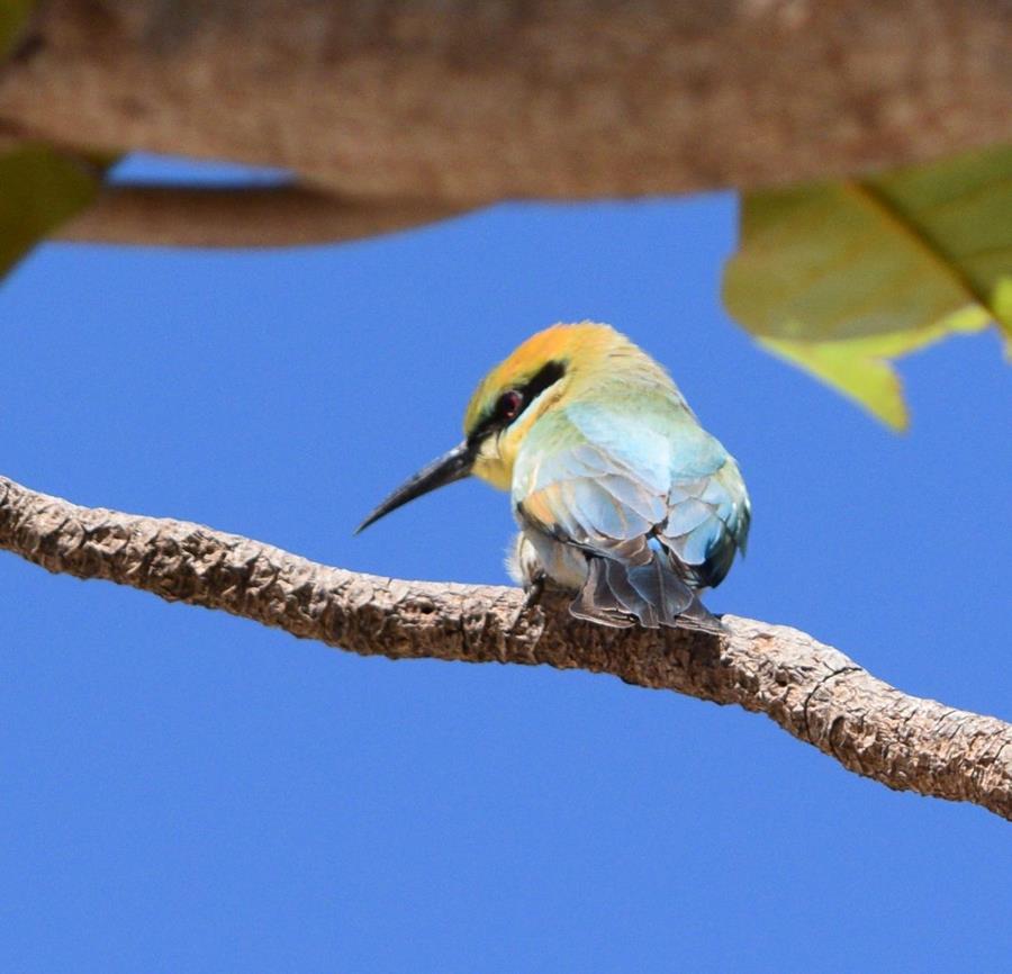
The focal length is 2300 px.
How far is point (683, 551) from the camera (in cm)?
52.1
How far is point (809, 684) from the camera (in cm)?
45.7
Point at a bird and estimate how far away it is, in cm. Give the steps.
Position in the image: (599, 477)
Opposite edges: (488, 372), (711, 615)
Span in the image = √((711 − 488)² + (615 − 372)²) = 330 px
Real span ≈ 8.0 cm
Distance from the camera = focal length × real span ÷ span in the image = 2300 × 8.0 ÷ 330 = 55.8 cm
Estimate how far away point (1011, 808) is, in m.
0.43
